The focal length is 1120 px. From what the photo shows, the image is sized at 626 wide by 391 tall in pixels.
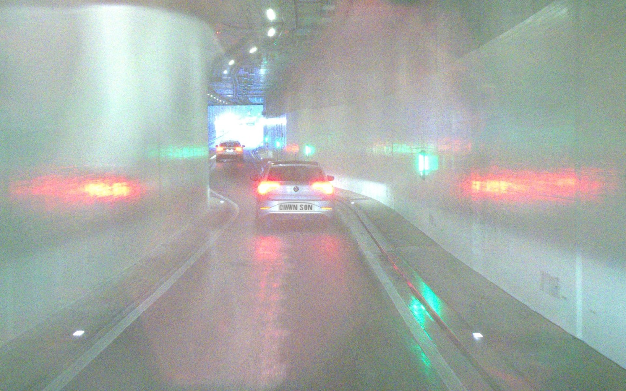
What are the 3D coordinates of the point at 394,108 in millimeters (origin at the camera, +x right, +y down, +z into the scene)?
(2331, -2308, 31036)

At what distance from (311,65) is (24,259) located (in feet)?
129

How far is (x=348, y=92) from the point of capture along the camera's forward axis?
40.7 metres

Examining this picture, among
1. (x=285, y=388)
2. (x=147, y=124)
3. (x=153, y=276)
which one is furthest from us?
(x=147, y=124)

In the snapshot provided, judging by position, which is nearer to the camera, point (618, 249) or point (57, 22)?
point (618, 249)

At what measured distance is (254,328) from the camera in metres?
10.7

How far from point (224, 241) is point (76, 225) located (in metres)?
9.31

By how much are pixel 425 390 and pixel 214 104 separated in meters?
20.9

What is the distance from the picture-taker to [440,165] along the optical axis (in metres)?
20.2

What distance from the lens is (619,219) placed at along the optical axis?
8.59 metres

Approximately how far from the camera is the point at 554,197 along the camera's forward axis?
36.0 ft

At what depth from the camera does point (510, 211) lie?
13.3m

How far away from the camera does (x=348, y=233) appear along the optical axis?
899 inches

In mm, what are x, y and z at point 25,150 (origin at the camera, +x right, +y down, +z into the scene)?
(-2502, -360, 9799)

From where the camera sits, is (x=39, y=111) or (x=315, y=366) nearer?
(x=315, y=366)

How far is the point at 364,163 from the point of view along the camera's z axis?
3782cm

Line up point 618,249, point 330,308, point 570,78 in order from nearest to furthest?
point 618,249 → point 570,78 → point 330,308

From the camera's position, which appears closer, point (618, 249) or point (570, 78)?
point (618, 249)

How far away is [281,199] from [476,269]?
799 centimetres

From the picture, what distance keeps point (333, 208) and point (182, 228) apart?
11.3 ft

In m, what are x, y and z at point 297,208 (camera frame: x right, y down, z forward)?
(-0.28, 0.35, 23.02)

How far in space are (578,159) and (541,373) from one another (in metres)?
2.27

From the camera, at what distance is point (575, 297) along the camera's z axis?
33.0 feet
